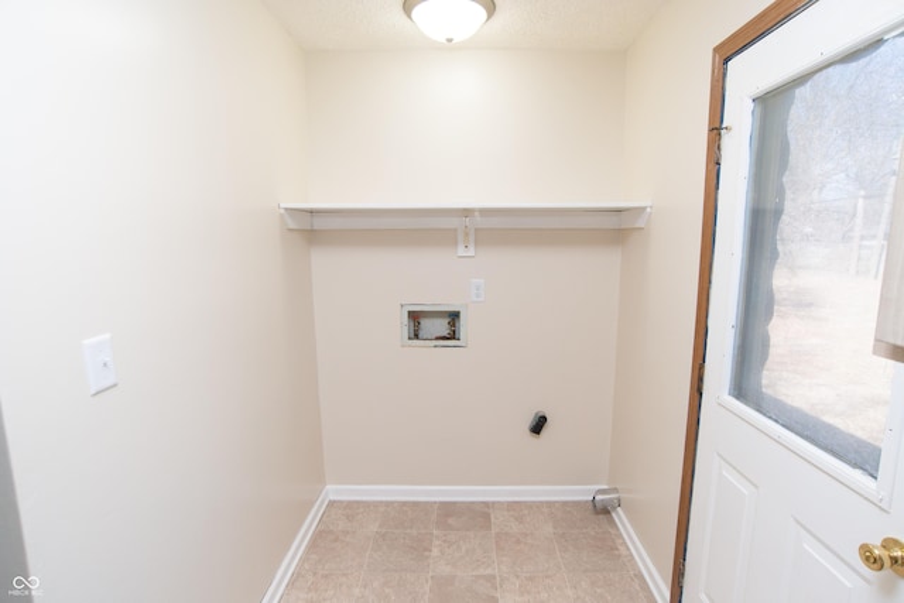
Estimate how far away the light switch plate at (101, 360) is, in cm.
85.2
